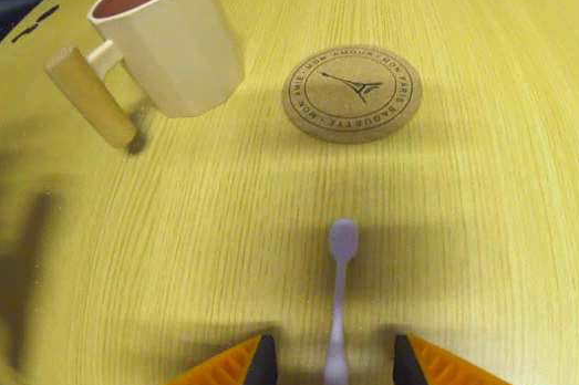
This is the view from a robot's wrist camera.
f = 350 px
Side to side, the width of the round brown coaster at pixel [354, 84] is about 96 mm.
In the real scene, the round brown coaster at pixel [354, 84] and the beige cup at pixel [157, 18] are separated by 141 mm, point to point.
